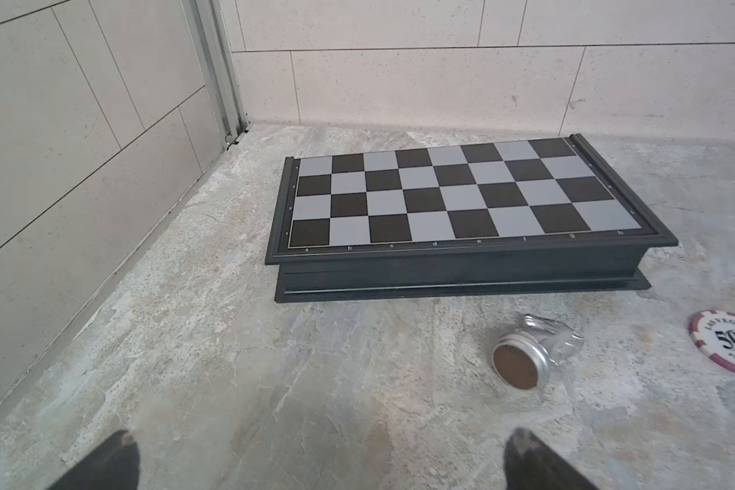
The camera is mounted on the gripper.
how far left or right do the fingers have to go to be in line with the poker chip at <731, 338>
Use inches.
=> 9in right to line up with the poker chip at <731, 338>.
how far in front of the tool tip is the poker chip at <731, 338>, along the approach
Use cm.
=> It's 10cm.
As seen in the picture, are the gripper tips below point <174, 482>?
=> No.
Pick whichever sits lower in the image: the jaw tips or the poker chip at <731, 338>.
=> The jaw tips are lower in the image.
